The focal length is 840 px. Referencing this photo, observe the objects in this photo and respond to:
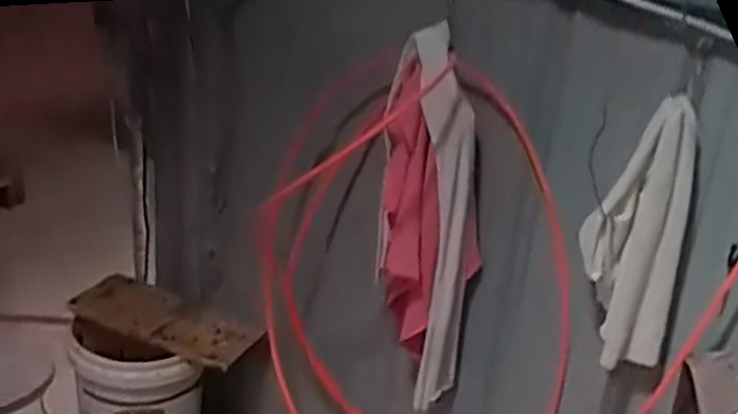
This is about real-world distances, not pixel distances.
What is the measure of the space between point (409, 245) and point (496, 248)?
174 millimetres

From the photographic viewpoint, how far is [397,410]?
1.785 meters

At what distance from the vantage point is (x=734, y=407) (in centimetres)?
120.0

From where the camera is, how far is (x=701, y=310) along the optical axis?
1319 millimetres

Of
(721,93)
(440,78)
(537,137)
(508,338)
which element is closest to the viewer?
(721,93)

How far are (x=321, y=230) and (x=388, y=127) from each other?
44.4 centimetres

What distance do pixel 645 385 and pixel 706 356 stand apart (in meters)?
0.153

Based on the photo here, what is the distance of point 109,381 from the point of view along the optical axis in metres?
1.718

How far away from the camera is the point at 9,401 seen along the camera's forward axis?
2.126 m

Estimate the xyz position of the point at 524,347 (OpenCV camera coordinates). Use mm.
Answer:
(309, 281, 1658)

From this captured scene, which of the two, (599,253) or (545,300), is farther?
(545,300)

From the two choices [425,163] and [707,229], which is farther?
[425,163]

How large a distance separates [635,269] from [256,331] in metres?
0.857

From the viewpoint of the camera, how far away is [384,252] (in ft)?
5.033

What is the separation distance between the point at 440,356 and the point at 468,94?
51.3 cm

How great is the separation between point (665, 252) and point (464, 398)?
0.561 m

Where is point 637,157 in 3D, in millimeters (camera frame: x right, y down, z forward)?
(402, -75, 1247)

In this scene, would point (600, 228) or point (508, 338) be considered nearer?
point (600, 228)

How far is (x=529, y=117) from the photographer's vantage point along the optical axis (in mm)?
1472

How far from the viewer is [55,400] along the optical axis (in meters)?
2.082

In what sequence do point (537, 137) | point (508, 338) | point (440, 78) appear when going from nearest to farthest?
point (440, 78)
point (537, 137)
point (508, 338)

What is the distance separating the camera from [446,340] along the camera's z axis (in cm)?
158.8

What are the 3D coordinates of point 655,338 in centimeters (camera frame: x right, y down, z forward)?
(46.7, 21.4, 135.4)
